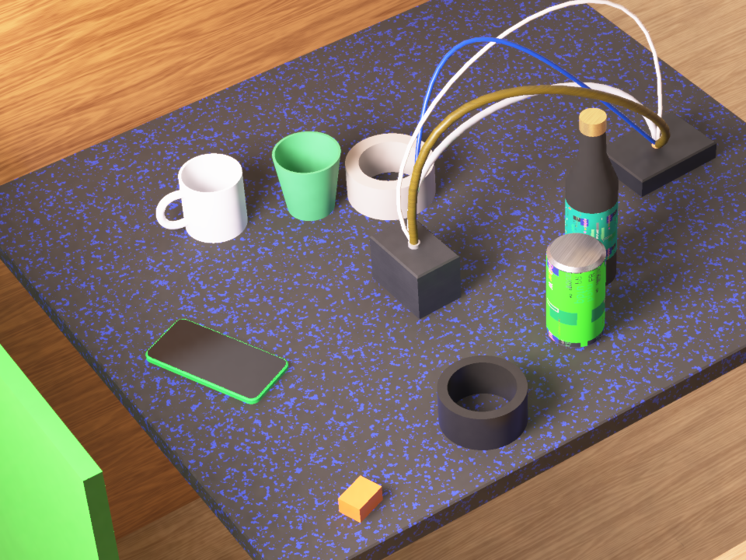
[request] Could a parallel gripper set to 0.04 metres close around the mug @ column 209, row 199?
[1] Yes
[2] No
[reply] [2] No
